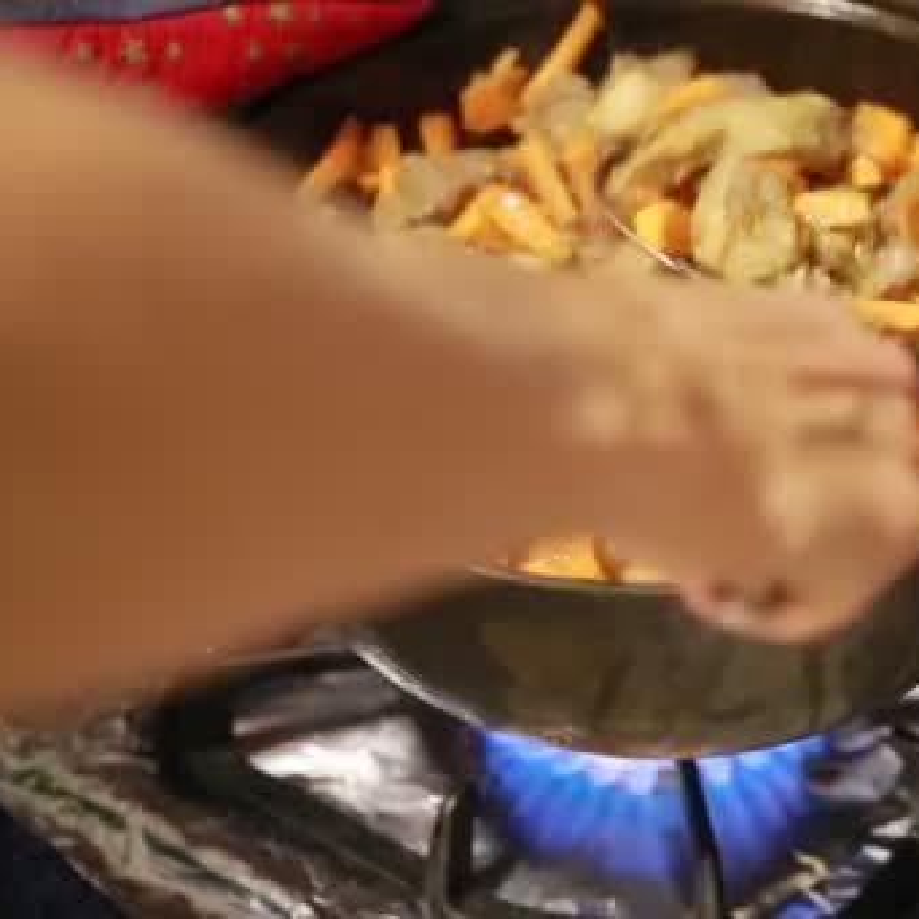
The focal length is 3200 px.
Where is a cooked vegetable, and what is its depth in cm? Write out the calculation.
Position in the image: (745, 221)
Edge pixels: (726, 157), (761, 280)
Span in pixels = sqrt((761 - 726)**2 + (280 - 157)**2) = 128 px
Actual span ~ 3.8 cm
Distance from the camera = focal length * actual span / span in pixels = 3200 * 3.8 / 128 = 95.0 cm
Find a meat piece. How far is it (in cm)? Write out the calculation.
Position in the image: (734, 138)
Edge pixels: (608, 178), (847, 116)
Span in pixels = sqrt((847 - 608)**2 + (178 - 116)**2) = 247 px
Actual span ~ 7.6 cm
Distance from the camera = focal length * actual span / span in pixels = 3200 * 7.6 / 247 = 98.5 cm
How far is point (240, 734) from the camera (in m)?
0.98
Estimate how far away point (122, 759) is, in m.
0.97
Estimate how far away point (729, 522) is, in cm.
66.8
